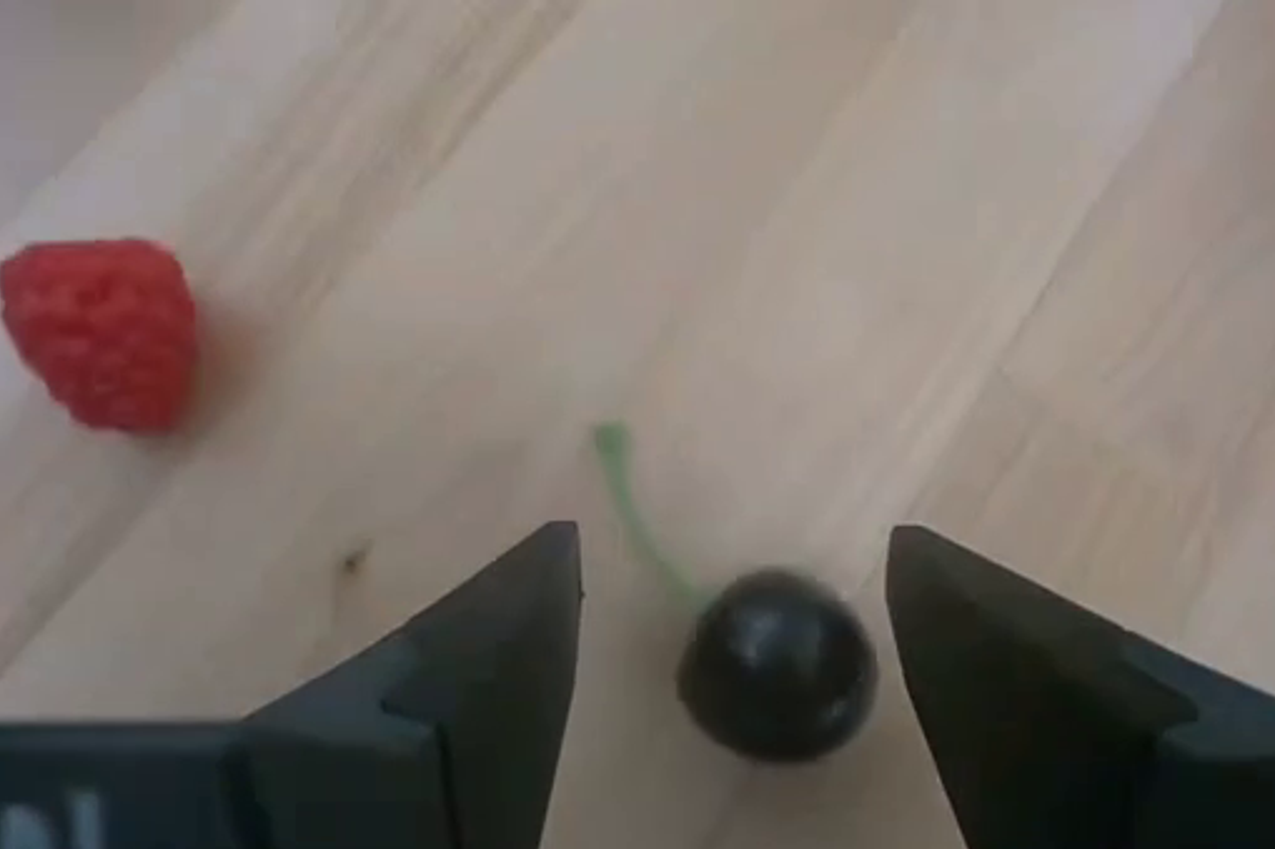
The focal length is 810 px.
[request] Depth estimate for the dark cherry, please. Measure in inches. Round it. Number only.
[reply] 4
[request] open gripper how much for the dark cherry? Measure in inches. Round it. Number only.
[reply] 1
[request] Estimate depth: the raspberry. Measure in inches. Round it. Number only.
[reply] 4
